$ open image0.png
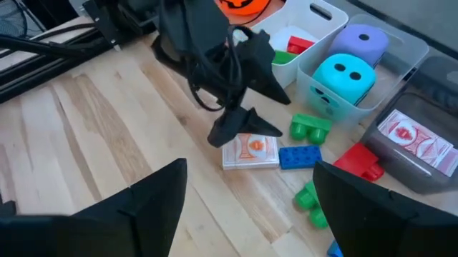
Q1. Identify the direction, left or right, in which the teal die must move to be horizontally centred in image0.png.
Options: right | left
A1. left

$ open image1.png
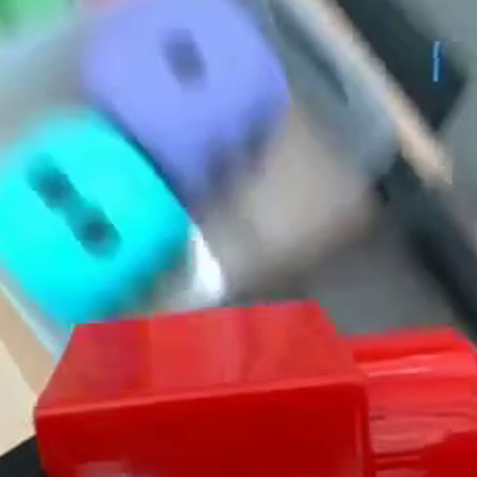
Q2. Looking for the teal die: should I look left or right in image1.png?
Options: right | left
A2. left

